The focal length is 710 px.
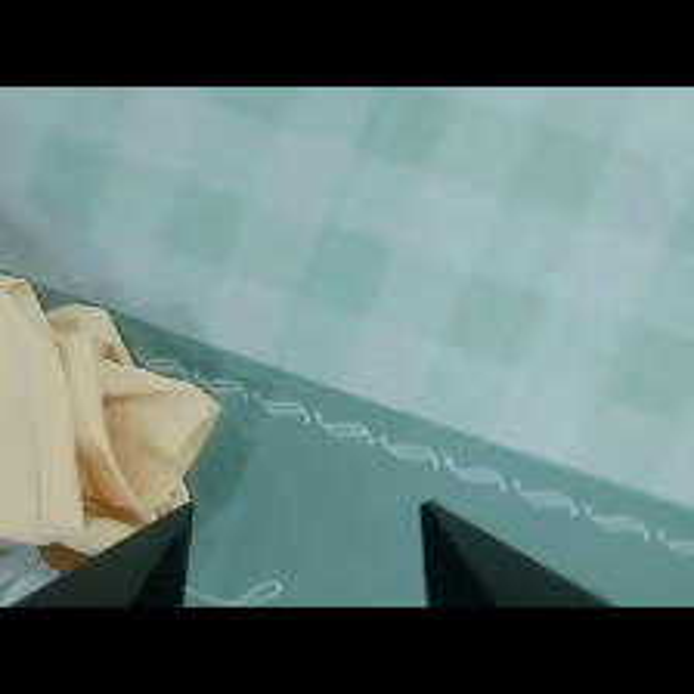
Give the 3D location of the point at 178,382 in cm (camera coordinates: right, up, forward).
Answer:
(-6.3, 0.2, 36.7)

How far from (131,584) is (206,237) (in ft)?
0.842

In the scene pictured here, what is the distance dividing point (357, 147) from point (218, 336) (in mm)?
119

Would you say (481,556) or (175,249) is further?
(175,249)

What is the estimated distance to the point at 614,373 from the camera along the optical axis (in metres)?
0.339

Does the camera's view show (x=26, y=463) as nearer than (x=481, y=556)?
No

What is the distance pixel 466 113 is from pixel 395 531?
210 millimetres

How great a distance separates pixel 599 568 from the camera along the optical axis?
34.7 cm

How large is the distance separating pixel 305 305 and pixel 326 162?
0.072 meters

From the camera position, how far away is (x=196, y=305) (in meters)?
0.375

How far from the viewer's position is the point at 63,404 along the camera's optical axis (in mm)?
357

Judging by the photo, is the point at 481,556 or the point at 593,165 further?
the point at 593,165

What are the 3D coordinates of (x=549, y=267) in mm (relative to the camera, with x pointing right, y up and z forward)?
(119, 57, 341)

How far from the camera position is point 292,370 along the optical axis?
1.208 ft

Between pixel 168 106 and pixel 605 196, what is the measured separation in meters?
0.220

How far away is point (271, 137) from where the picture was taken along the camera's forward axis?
14.15 inches

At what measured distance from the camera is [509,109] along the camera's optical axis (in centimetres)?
33.9

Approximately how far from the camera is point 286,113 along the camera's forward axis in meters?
0.355

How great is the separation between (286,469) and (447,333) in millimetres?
109

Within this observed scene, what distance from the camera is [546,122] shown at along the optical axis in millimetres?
336

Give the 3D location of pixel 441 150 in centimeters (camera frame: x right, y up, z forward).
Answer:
(6.8, 11.5, 34.5)
